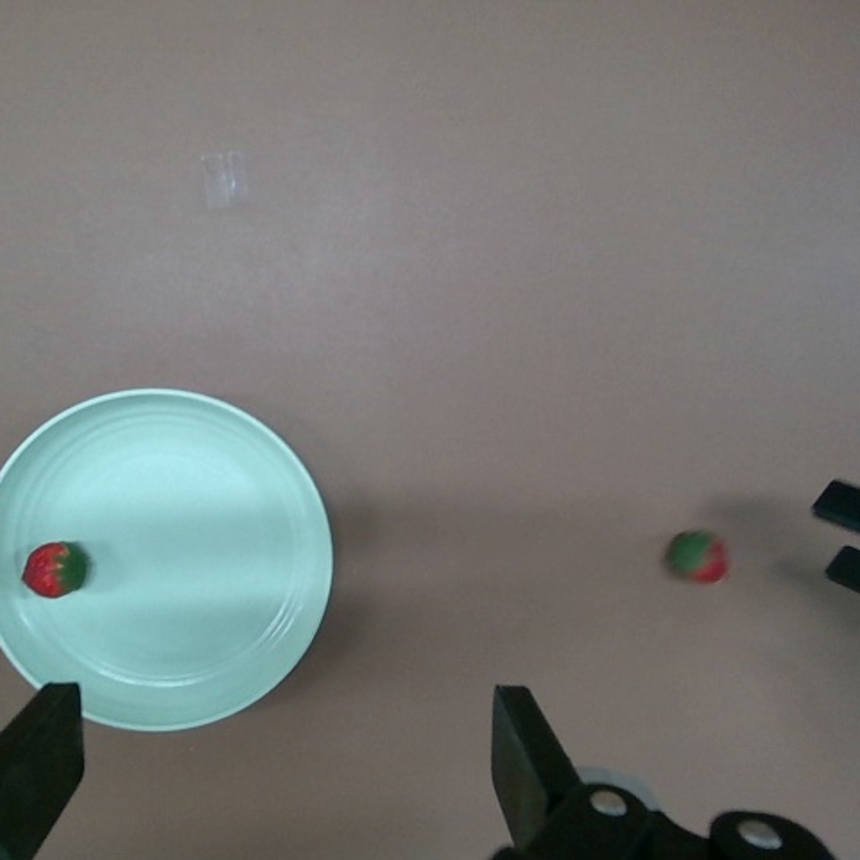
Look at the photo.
[request] If a camera's view just spans the small red strawberry at (60, 565), would the plate at (194, 511) at that same distance fit inside it too?
[reply] no
[request] If the small red strawberry at (60, 565) and the plate at (194, 511) were each laid flat in a case, which would need the shorter case, the small red strawberry at (60, 565) or the plate at (194, 511)?
[reply] the small red strawberry
